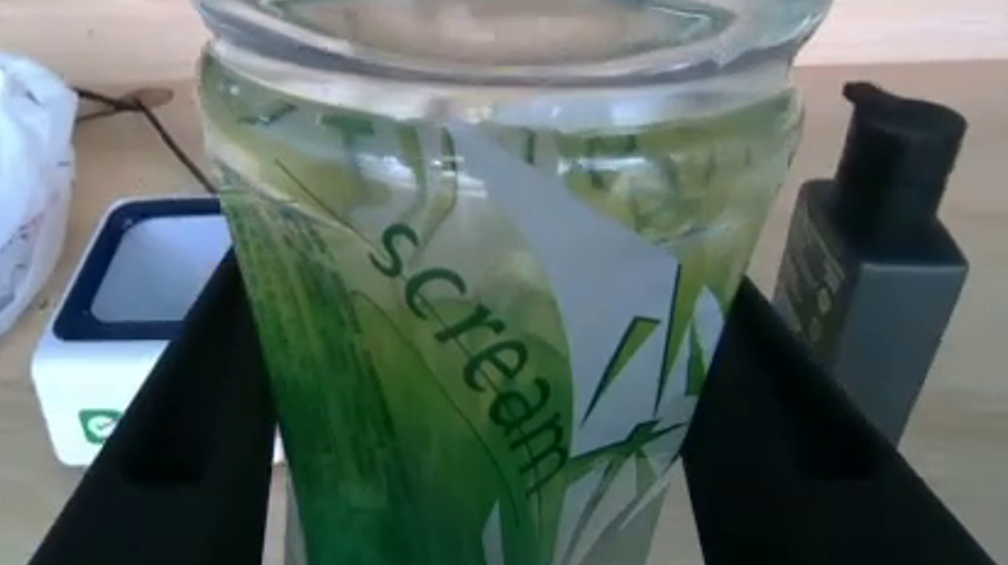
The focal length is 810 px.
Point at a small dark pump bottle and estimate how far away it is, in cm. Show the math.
Position in the image: (877, 248)
Edge pixels: (788, 231), (960, 289)
Span in the image = √((960 − 788)² + (289 − 231)²) = 182 px
Actual span ≈ 5.9 cm
Depth = focal length × actual span ÷ span in the image = 810 × 5.9 ÷ 182 = 26.3 cm
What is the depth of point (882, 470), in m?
0.080
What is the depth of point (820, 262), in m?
0.274
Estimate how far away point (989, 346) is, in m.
0.365
